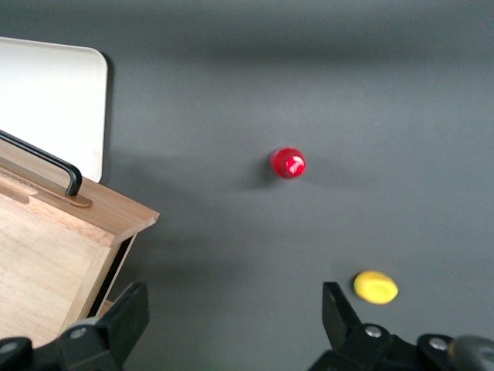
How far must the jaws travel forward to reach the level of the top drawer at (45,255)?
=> 22.1 centimeters.
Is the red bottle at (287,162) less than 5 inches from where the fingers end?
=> No.
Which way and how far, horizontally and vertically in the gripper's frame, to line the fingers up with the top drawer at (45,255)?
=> Left 25.9 centimeters, down 6.7 centimeters.
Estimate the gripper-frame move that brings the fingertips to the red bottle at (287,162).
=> Right 6.0 centimeters, up 5.1 centimeters, forward 27.4 centimeters.
